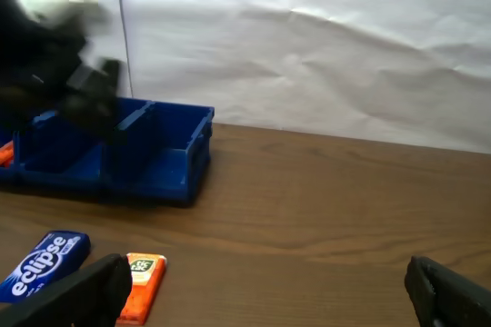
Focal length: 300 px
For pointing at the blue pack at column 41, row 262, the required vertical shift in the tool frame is down.
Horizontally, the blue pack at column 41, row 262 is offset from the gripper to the left.
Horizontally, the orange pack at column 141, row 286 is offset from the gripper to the left.
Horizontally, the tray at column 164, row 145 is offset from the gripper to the left.
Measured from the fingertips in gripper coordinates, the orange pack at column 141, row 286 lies 11.3 cm left, 13.7 cm down and 9.9 cm forward.
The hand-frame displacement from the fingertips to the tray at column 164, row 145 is 18.2 cm left, 12.7 cm down and 36.6 cm forward.
